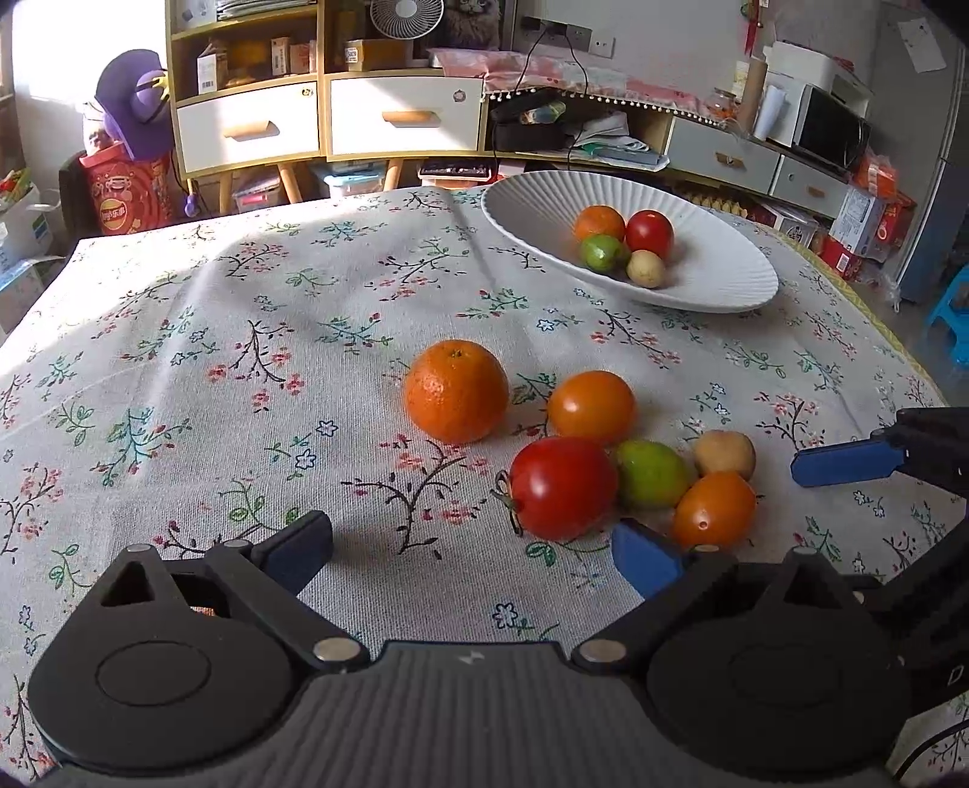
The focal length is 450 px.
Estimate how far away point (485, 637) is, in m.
0.131
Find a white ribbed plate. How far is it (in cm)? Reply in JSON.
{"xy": [718, 272], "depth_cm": 27.8}
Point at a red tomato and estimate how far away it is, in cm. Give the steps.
Position in the image: (563, 482)
Edge pixels: (563, 437), (563, 539)
Span in the image = 539 - 437 = 102 px
True span ≈ 3.5 cm
Distance = focal length × true span / span in the image = 450 × 3.5 / 102 = 15.4 cm
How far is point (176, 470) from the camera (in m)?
0.162
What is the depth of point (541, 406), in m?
0.202
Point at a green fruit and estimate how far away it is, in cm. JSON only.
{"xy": [654, 474], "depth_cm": 15.5}
